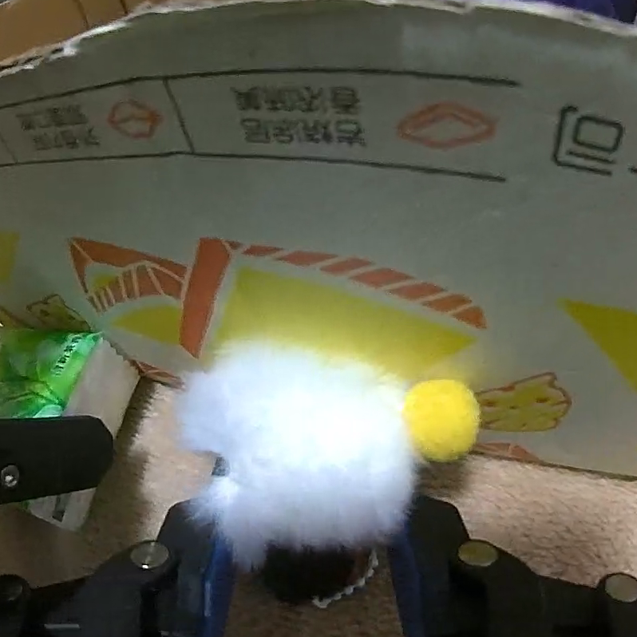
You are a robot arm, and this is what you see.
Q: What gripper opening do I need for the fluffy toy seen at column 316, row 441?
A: Roughly 4.9 cm.
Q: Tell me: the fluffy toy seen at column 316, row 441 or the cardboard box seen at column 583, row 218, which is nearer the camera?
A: That's the cardboard box.
